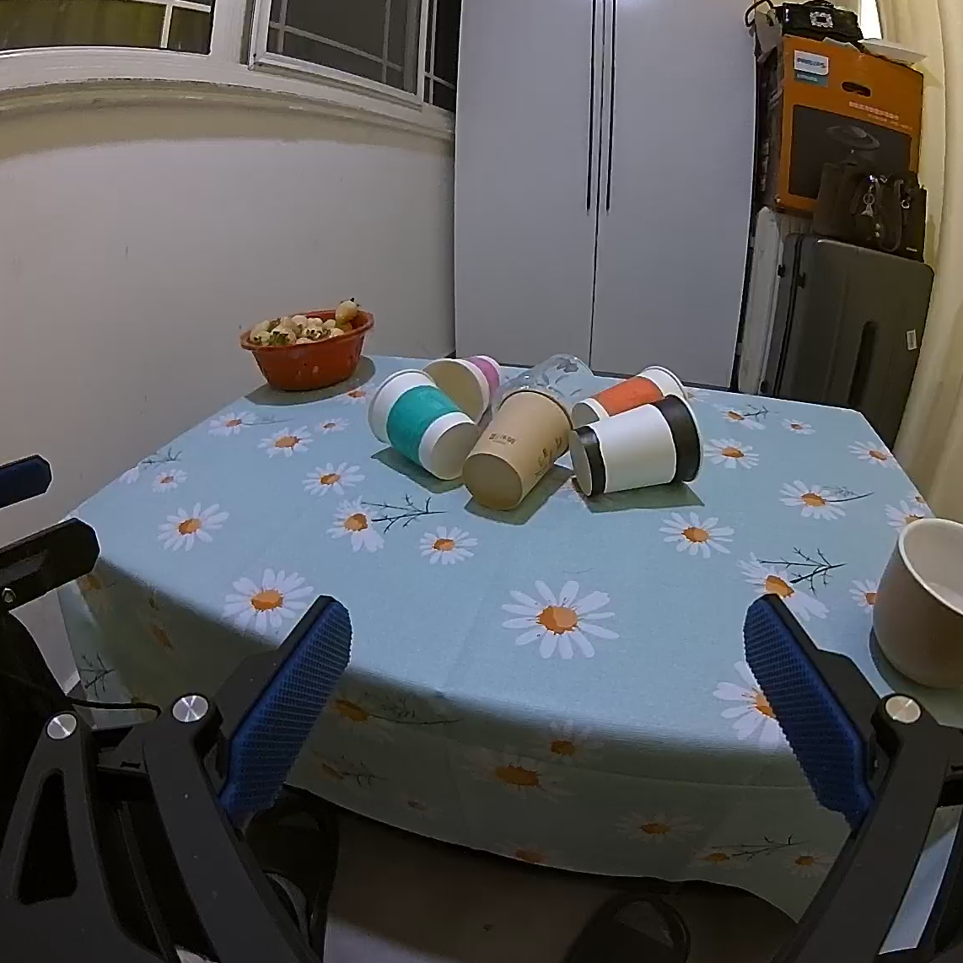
<question>Is a rightward move in the image the correct choice for getting from the brown paper cup at 524,438 to the beige mug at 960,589?
a. yes
b. no</question>
<answer>a</answer>
<question>If the teal-banded cup at 411,415 started tipping sideways toward the beige mug, which side of the teal-banded cup at 411,415, right or left as the camera sees it, would need a brace?
a. left
b. right</question>
<answer>b</answer>
<question>If someone wrongly assumed the beige mug and the teal-banded cup at 411,415 were equally far from the camera, would they overestimate or underestimate how big the beige mug is compared with the teal-banded cup at 411,415?
a. underestimate
b. overestimate</question>
<answer>b</answer>
<question>If the image is revealed gradually from the bottom up, which of the teal-banded cup at 411,415 or the beige mug appears last?
a. the teal-banded cup
b. the beige mug</question>
<answer>a</answer>
<question>If a horizontal line sweeps down the photo from its top edge, which would it touch first, the beige mug or the brown paper cup at 524,438?
a. the brown paper cup
b. the beige mug</question>
<answer>a</answer>
